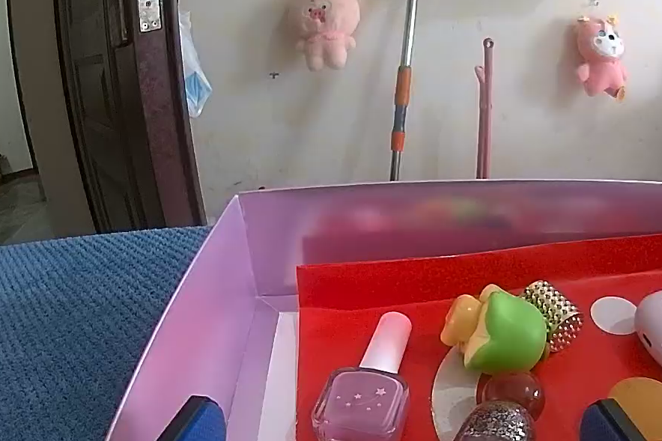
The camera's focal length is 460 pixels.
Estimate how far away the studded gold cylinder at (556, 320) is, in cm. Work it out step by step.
True size ≈ 3.7 cm
Edge pixels: (538, 281), (569, 346)
Size in pixels = sqrt((569 - 538)^2 + (346 - 281)^2) = 72 px
Distance from the camera = focal length * true size / size in pixels = 460 * 3.7 / 72 = 23.6 cm
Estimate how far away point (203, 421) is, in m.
0.10
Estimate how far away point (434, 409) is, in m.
0.20
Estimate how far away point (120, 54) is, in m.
0.52
